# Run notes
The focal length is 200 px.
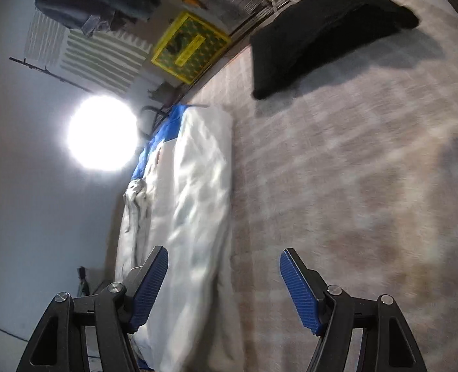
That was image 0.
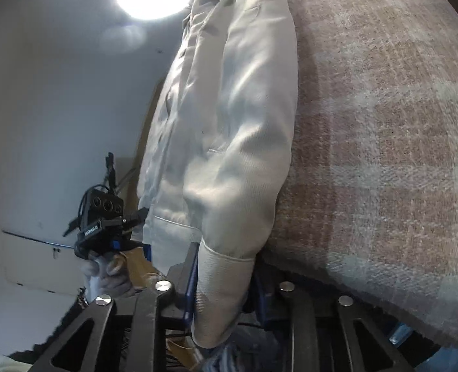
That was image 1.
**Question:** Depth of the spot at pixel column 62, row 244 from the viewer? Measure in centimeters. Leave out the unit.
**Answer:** 179.8

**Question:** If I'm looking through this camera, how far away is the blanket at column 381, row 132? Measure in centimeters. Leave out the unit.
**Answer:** 7.1

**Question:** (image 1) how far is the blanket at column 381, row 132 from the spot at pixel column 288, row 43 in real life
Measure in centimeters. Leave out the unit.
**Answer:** 8.0

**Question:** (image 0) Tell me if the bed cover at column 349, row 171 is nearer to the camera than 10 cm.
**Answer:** no

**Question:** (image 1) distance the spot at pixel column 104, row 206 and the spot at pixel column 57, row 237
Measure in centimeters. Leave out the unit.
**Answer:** 248.1

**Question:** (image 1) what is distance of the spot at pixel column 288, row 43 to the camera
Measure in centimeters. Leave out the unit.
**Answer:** 10.2

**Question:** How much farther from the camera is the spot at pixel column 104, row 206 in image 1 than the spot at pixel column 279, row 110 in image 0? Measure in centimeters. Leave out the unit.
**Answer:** 6.0

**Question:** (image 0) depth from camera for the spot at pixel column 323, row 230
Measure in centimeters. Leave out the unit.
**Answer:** 14.8

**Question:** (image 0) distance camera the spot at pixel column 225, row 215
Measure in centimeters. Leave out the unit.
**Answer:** 23.0

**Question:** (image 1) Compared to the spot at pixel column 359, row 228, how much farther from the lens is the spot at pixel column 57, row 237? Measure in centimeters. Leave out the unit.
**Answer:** 168.9

